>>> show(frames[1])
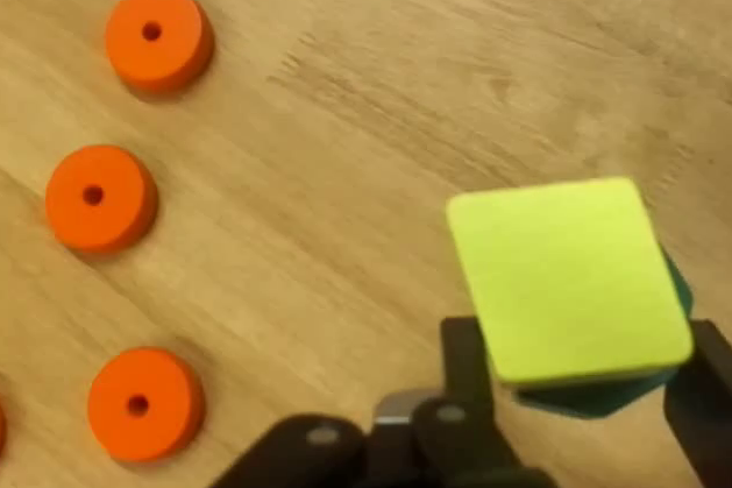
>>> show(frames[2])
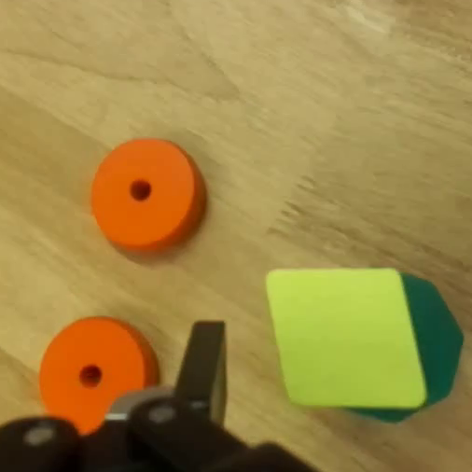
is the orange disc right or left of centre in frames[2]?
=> Left.
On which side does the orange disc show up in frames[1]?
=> Left.
